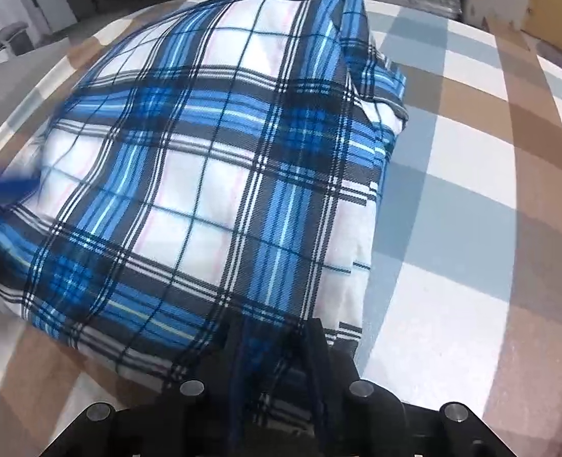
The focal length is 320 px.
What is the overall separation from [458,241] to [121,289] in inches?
7.02

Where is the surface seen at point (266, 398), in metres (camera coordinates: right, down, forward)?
(-0.006, 0.068, 0.114)

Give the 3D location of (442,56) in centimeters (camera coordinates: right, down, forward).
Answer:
(16.8, -17.9, 26.1)

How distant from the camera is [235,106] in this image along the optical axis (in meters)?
0.145

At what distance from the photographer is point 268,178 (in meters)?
0.141

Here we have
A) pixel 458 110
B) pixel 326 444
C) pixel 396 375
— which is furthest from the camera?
pixel 458 110

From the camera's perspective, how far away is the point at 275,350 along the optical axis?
0.122 metres

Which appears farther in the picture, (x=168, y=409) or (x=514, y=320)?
(x=514, y=320)

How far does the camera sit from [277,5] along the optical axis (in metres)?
0.149

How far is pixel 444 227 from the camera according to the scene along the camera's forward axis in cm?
16.5

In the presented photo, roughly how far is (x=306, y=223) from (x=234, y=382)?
0.250 ft

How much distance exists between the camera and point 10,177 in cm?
13.9

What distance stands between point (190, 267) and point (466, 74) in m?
0.300

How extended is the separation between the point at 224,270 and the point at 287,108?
0.269 ft

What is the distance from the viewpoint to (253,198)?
0.139 m

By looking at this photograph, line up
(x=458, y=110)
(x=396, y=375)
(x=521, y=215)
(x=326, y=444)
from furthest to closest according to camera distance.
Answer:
1. (x=458, y=110)
2. (x=521, y=215)
3. (x=396, y=375)
4. (x=326, y=444)

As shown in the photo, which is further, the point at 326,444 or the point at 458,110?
the point at 458,110

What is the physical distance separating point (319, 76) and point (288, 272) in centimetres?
9.5

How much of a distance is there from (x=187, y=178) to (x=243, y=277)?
0.053 meters

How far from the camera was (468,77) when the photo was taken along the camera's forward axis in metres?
0.241

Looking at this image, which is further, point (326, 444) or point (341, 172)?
point (341, 172)

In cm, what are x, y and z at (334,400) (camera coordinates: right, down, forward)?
(1.4, 4.5, 7.3)

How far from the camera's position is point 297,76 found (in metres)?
0.145
